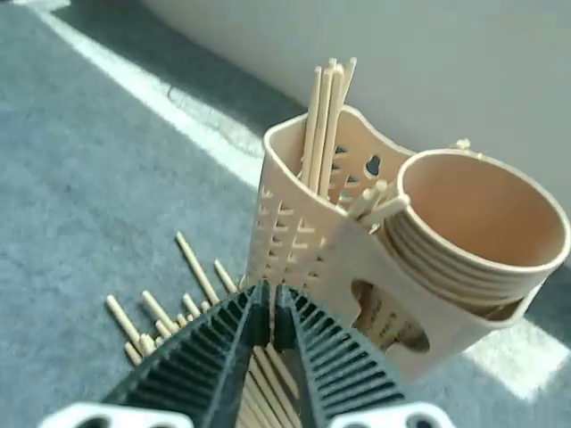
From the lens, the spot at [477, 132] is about 410mm away.
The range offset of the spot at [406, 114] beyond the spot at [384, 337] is 226mm.
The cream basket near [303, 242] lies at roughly 223mm from the camera.
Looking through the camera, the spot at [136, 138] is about 414mm away.
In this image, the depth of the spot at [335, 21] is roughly 441mm.
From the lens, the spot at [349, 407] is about 78mm away.
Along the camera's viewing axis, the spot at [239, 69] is 547mm out.
